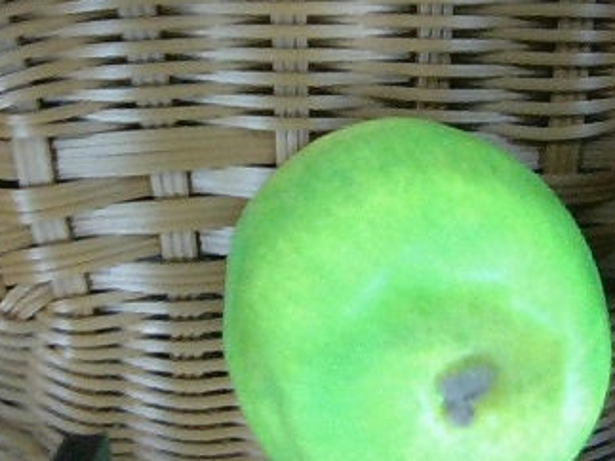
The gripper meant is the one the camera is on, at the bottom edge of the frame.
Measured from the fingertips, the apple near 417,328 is 2.5 centimetres away.
